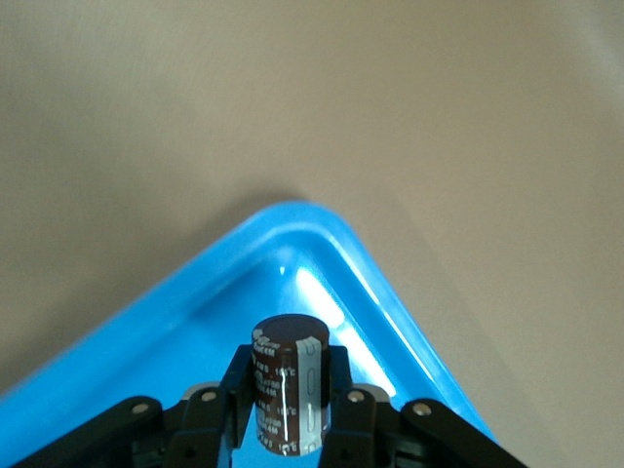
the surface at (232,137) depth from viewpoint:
8 inches
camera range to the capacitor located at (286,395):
5 inches
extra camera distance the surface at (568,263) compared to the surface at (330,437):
7 inches
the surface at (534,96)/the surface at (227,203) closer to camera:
the surface at (227,203)
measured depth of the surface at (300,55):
8 inches
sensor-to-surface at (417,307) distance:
9 inches
